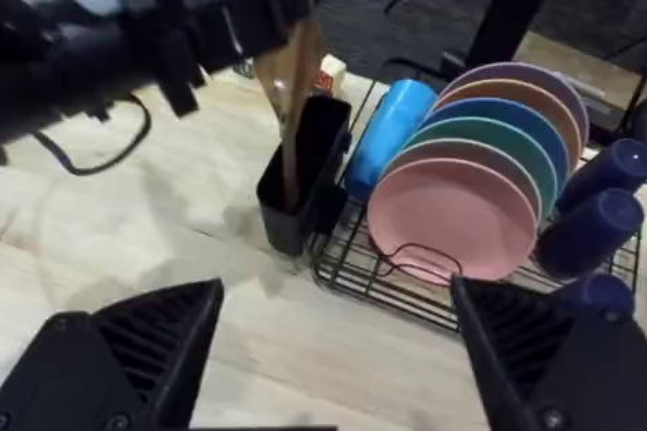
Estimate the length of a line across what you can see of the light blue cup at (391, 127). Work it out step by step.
True size ≈ 16.2 cm
Endpoints: (348, 194), (420, 83)
Size in pixels = sqrt((420 - 348)^2 + (194 - 83)^2) = 132 px
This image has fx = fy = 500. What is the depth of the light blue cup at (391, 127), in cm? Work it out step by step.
Depth = focal length * true size / size in pixels = 500 * 16.2 / 132 = 61.4 cm
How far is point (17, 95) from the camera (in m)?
0.242
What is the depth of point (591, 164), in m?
0.587
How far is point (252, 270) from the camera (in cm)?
58.3
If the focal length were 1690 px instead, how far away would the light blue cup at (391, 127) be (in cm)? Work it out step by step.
Depth = focal length * true size / size in pixels = 1690 * 16.2 / 132 = 207.4 cm
